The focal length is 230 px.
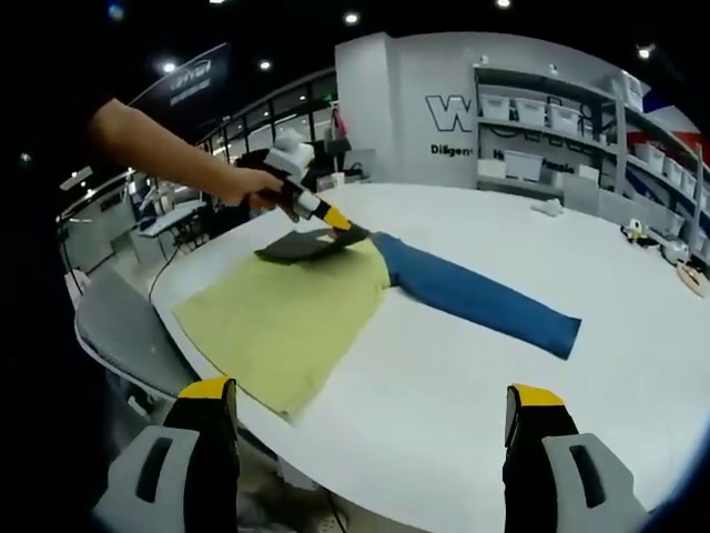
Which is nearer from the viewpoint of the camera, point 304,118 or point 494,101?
point 494,101

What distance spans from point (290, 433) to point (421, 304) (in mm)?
234

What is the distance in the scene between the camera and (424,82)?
1972 mm

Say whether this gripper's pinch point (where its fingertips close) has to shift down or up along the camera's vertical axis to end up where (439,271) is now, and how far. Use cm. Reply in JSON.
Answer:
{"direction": "up", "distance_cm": 6.6}

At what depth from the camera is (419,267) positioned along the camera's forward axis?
1.307 feet

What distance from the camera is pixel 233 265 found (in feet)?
1.621

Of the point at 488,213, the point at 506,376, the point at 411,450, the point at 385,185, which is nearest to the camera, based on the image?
the point at 411,450

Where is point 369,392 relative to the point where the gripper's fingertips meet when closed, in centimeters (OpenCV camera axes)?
(-0.9, 5.7, 8.3)

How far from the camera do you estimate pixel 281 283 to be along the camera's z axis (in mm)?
399

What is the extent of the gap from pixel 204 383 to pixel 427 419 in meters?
0.179

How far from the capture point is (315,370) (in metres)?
0.237

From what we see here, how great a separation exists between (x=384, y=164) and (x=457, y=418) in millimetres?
2737

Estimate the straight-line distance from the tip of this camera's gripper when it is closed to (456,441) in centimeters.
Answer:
10.9

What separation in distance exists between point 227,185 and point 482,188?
2.560 m

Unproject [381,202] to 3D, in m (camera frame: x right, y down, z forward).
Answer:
(0.048, -0.276, 0.835)

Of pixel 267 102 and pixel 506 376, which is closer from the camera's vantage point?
pixel 506 376

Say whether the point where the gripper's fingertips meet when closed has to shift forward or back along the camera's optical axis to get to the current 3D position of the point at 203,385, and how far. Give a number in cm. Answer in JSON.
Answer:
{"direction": "back", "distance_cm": 4.8}

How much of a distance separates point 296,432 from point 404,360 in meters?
0.135

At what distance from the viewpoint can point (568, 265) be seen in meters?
0.367

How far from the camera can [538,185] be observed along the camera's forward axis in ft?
5.162

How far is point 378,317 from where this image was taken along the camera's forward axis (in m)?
0.308

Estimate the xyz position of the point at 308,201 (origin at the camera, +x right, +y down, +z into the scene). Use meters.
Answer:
(-0.089, -0.115, 0.335)

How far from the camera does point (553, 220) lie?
62.0 cm

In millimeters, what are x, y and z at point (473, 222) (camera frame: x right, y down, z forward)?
(294, -154, 599)

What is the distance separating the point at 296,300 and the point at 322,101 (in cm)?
402.5

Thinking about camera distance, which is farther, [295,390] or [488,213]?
[488,213]

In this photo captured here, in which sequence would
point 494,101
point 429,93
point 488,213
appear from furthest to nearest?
point 429,93 → point 494,101 → point 488,213
